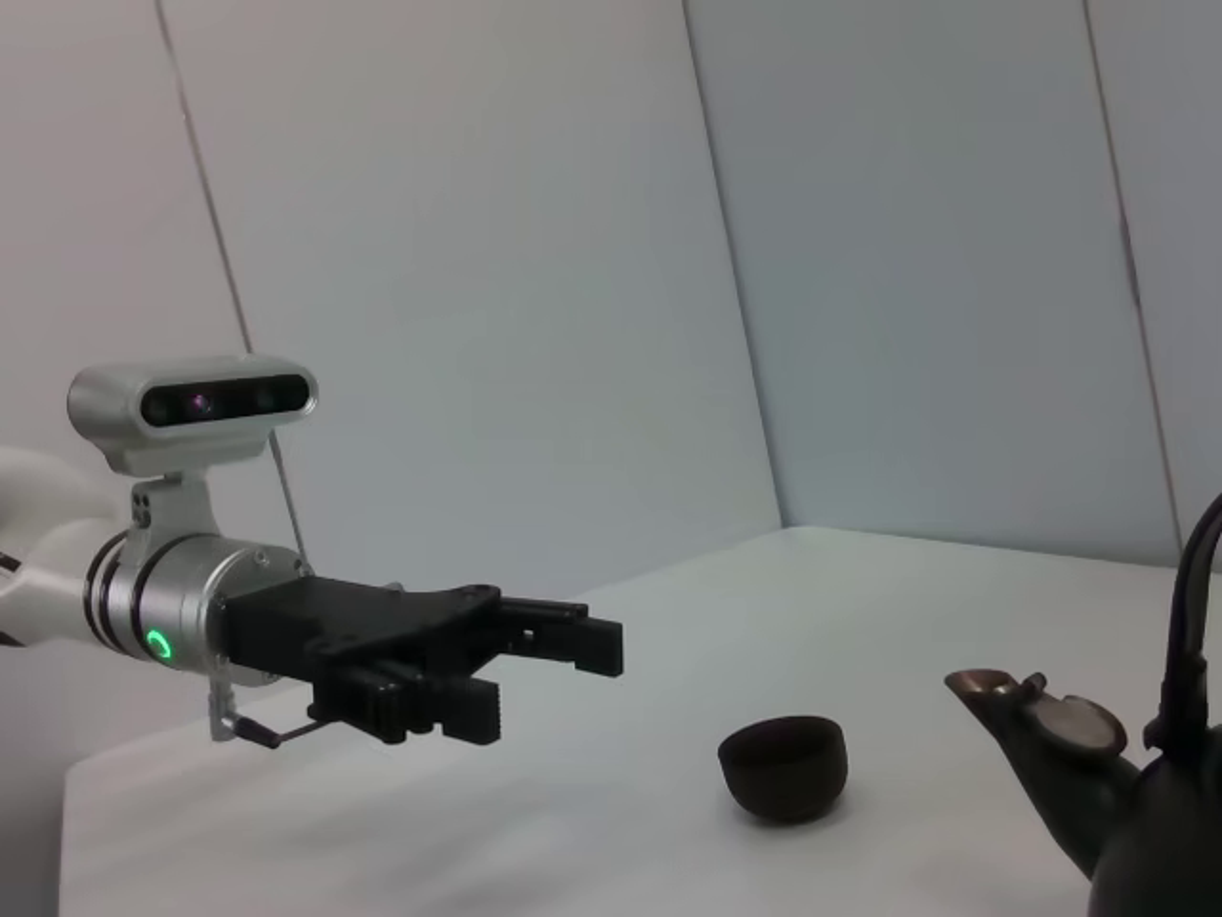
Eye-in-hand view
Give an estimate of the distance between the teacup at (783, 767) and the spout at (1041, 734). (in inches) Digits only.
6.9

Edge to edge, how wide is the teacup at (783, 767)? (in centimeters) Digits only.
4.8

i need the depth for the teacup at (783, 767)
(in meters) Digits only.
0.450

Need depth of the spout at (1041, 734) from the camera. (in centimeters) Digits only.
28.8

